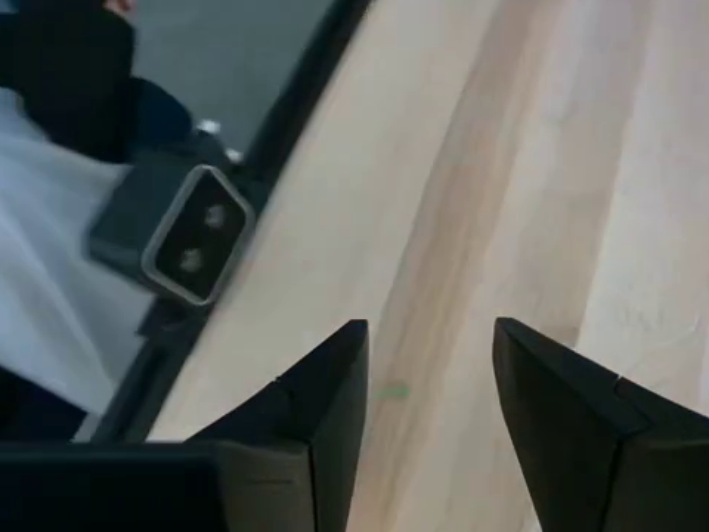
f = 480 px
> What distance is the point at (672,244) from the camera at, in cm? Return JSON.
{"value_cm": 18.4}
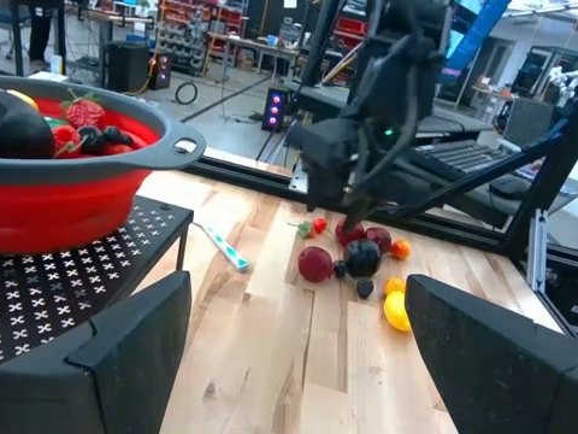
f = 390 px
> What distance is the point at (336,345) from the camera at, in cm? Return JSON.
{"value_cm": 36.6}
